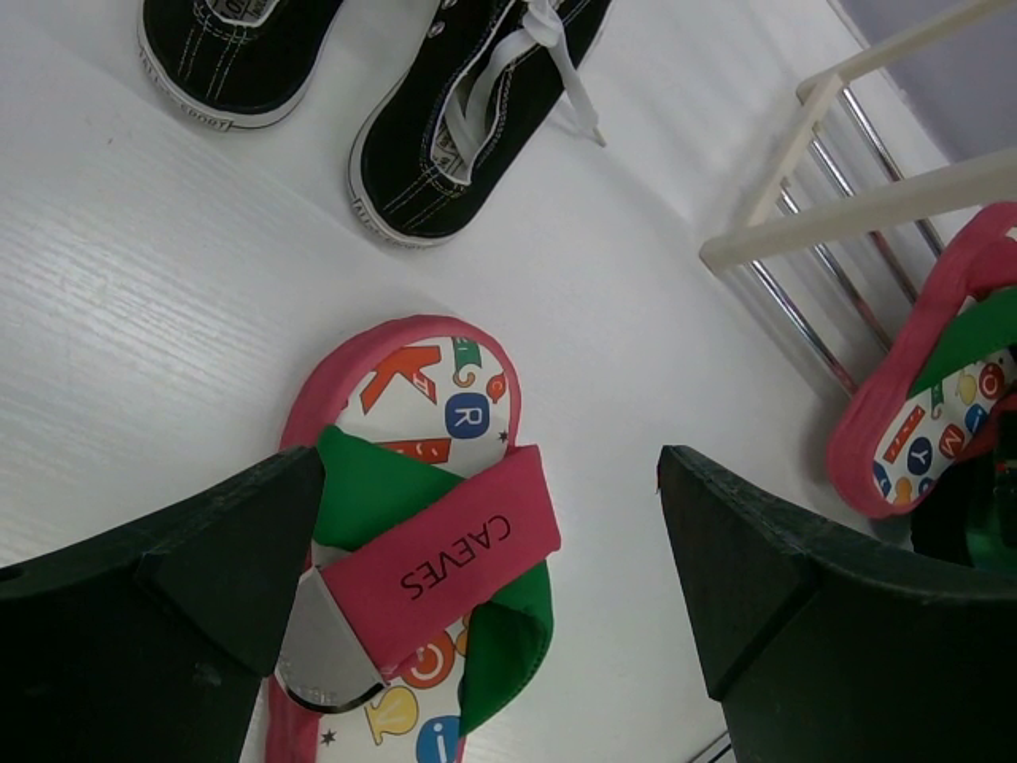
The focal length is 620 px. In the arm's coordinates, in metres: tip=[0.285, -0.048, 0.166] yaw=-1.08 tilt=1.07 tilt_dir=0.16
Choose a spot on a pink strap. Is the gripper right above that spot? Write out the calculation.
Pink strap: at (442, 563)
Where the gripper would land: (354, 453)
Gap right in the image ~ 0.025 m
Gap up in the image ~ -0.042 m
Image right, in the arm's axes = (cos(yaw), sin(yaw)) = (cos(-1.08), sin(-1.08)) = (0.471, -0.882)
Image up, in the arm's axes = (-sin(yaw), cos(yaw)) = (0.882, 0.471)
Move = gap right * image right + gap up * image up = 0.025 * (0.471, -0.882) + (-0.042) * (0.882, 0.471) = (-0.025, -0.042) m
New position = tip + move = (0.285, -0.048) + (-0.025, -0.042) = (0.260, -0.090) m
Distance to move = sqrt((-0.025)**2 + (-0.042)**2) = 0.049 m
Lined up (within 0.02 m)? 0.049 >= 0.02, so no
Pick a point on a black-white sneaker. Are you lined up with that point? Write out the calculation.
Black-white sneaker: at (234, 62)
Where the gripper would land: (354, 453)
Gap right in the image ~ -0.050 m
Gap up in the image ~ 0.145 m
Image right, in the arm's axes = (cos(yaw), sin(yaw)) = (cos(-1.08), sin(-1.08)) = (0.471, -0.882)
Image up, in the arm's axes = (-sin(yaw), cos(yaw)) = (0.882, 0.471)
Move = gap right * image right + gap up * image up = -0.050 * (0.471, -0.882) + 0.145 * (0.882, 0.471) = (0.104, 0.112) m
New position = tip + move = (0.285, -0.048) + (0.104, 0.112) = (0.389, 0.064) m
Distance to move = sqrt(0.104**2 + 0.112**2) = 0.153 m
Lined up (within 0.02 m)? 0.153 >= 0.02, so no
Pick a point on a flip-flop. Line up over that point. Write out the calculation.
Flip-flop: at (436, 501)
Where the gripper would land: (354, 453)
Gap right in the image ~ 0.029 m
Gap up in the image ~ -0.020 m
Image right, in the arm's axes = (cos(yaw), sin(yaw)) = (cos(-1.08), sin(-1.08)) = (0.471, -0.882)
Image up, in the arm's axes = (-sin(yaw), cos(yaw)) = (0.882, 0.471)
Move = gap right * image right + gap up * image up = 0.029 * (0.471, -0.882) + (-0.020) * (0.882, 0.471) = (-0.004, -0.035) m
New position = tip + move = (0.285, -0.048) + (-0.004, -0.035) = (0.281, -0.083) m
Distance to move = sqrt((-0.004)**2 + (-0.035)**2) = 0.035 m
Already lined up (within 0.02 m)? 0.035 >= 0.02, so no
